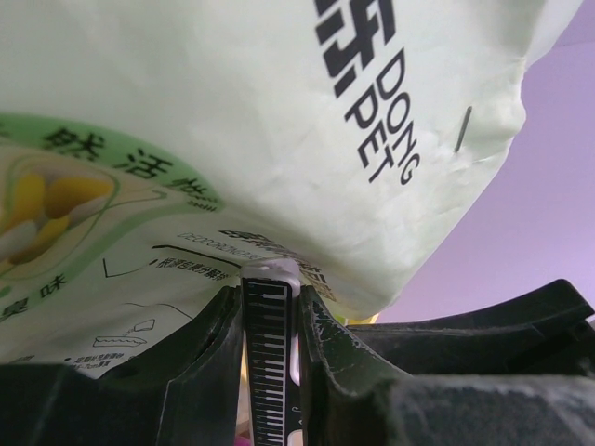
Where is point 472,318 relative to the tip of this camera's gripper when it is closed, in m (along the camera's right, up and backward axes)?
(0.098, -0.022, -0.053)

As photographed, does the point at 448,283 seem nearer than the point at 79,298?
No

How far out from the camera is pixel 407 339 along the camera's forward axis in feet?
0.614

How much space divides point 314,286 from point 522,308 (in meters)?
0.120

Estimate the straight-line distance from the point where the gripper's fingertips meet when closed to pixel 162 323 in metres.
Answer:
0.043

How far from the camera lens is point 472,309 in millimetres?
657

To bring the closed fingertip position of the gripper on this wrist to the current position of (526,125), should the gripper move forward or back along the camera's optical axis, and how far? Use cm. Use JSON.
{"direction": "forward", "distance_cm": 55.0}

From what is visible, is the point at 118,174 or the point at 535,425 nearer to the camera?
the point at 535,425

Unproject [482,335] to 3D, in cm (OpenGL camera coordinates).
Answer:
(8.7, -5.3, -18.8)

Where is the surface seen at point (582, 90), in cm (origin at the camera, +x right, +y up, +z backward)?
(48.3, 22.4, -67.8)

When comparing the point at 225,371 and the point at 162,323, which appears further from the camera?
the point at 162,323

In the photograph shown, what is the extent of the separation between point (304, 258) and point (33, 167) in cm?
7.5

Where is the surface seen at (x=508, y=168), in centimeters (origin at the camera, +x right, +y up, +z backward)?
(36.4, 9.4, -69.3)

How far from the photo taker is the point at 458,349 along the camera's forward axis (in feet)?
0.622

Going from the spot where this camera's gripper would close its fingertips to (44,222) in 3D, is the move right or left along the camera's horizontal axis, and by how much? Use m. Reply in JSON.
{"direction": "left", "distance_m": 0.039}

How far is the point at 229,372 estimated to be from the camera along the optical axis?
10.4 cm

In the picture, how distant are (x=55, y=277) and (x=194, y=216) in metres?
0.036

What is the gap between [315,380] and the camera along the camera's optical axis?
0.070 m

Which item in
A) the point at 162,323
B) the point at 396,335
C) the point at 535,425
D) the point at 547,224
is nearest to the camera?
the point at 535,425

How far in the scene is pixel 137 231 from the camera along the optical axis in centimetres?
9.6

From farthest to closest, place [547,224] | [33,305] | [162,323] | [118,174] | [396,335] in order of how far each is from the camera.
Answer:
[547,224]
[396,335]
[162,323]
[33,305]
[118,174]

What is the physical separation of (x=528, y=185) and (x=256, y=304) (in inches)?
26.62

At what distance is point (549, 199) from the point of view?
656 mm

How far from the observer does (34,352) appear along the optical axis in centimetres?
11.4

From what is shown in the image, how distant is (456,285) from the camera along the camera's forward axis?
2.217 ft

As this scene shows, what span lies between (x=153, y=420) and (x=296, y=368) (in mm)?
111

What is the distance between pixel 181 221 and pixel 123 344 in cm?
7.4
